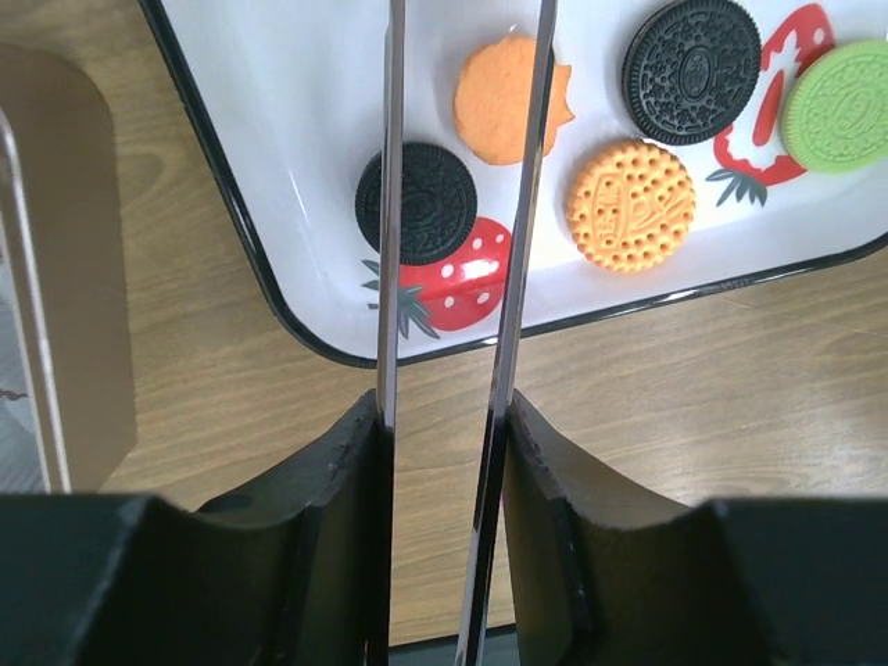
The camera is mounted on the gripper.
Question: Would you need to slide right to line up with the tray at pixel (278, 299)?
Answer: no

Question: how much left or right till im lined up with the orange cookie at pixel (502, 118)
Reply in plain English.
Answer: For the orange cookie at pixel (502, 118): 0.021 m to the right.

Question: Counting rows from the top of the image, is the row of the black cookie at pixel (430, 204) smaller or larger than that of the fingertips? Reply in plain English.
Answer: The row number is smaller for the black cookie at pixel (430, 204).

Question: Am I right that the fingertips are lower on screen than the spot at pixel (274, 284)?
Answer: Yes.

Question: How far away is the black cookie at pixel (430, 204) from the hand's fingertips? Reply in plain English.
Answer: Around 0.085 m, I'd say.

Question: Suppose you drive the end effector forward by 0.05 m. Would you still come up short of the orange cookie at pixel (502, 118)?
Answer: yes

